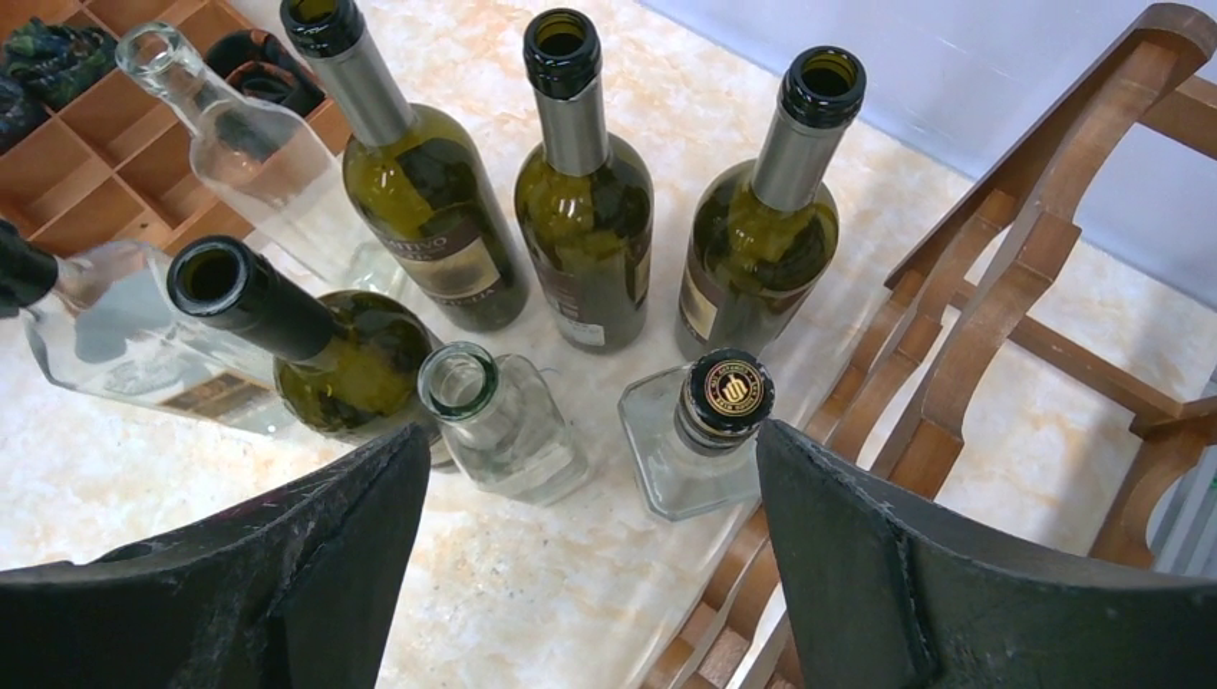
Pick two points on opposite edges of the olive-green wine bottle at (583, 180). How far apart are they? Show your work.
Physical span ≈ 6.8 cm
Endpoints: (517, 180), (650, 180)
Span in the image = 650 − 517 = 133 px
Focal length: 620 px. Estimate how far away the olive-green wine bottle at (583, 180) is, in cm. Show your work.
Depth = focal length × physical span ÷ span in the image = 620 × 6.8 ÷ 133 = 31.7 cm
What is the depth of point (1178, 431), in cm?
42.2
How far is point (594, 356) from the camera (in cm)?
49.1
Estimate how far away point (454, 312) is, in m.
0.448
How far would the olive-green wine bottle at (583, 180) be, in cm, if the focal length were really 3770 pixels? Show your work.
Depth = focal length × physical span ÷ span in the image = 3770 × 6.8 ÷ 133 = 192.8 cm
